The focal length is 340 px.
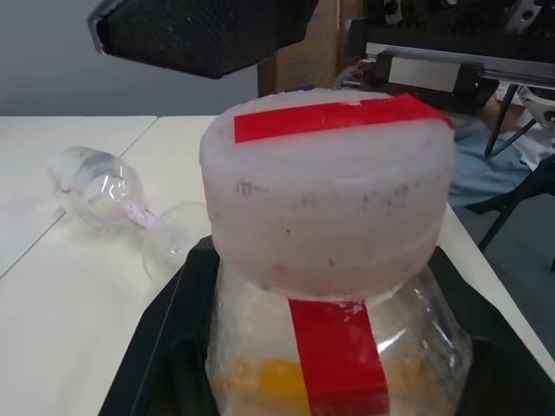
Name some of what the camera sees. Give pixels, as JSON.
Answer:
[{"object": "wine glass", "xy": [102, 186]}, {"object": "orange drink", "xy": [276, 378]}]

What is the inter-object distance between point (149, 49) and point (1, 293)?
29.3 cm

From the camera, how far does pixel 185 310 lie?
64 millimetres

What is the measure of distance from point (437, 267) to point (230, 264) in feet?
0.136

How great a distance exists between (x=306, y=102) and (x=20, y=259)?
329 millimetres

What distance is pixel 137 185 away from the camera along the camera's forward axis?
321 millimetres

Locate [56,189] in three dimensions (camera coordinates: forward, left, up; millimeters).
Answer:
(310, 202, 18)

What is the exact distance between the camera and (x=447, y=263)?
7.0 centimetres

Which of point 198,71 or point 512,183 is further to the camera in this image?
point 512,183

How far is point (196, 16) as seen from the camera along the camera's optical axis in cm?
6.6

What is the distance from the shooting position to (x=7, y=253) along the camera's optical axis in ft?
0.988

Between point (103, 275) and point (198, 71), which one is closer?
point (198, 71)

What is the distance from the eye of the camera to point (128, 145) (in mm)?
490

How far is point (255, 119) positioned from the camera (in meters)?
0.067

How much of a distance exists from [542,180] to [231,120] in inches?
47.50

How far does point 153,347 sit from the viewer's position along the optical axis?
0.059 metres

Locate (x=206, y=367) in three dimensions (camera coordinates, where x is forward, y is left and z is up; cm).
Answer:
(6.3, 1.3, -2.9)
